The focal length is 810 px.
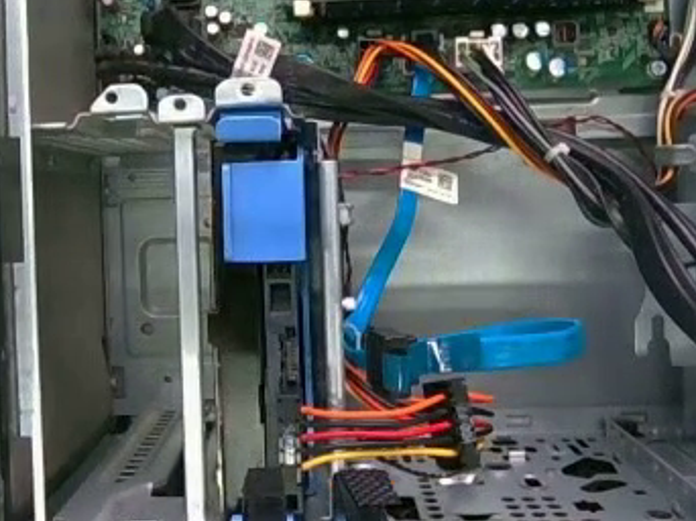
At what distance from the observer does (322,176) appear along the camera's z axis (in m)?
0.220

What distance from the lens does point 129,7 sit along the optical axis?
0.339 metres

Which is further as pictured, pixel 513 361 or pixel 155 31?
pixel 155 31

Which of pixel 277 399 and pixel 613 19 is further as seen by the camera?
pixel 613 19

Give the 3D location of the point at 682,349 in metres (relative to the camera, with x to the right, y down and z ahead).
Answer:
(0.123, 0.032, 0.317)

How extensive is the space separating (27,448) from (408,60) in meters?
0.217

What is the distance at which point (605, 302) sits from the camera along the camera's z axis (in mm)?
376

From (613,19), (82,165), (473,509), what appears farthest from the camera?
(613,19)

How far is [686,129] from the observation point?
33.8 cm

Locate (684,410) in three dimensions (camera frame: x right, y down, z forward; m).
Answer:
(0.148, 0.065, 0.380)

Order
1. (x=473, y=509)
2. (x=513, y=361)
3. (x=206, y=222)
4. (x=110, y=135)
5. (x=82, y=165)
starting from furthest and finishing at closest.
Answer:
(x=82, y=165) → (x=473, y=509) → (x=110, y=135) → (x=206, y=222) → (x=513, y=361)

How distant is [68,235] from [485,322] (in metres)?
0.188

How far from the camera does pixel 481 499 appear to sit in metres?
0.300

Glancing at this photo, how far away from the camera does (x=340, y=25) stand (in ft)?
1.121

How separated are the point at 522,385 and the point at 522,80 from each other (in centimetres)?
13.6

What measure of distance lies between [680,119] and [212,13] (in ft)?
0.642

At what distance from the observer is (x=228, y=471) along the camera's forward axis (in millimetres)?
220

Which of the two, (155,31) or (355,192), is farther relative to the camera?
(355,192)

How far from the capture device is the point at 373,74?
311 millimetres

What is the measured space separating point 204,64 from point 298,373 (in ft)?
0.418

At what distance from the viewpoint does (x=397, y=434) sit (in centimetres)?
22.1

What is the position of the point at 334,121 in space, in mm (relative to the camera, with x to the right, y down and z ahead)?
(-5, -51, 293)
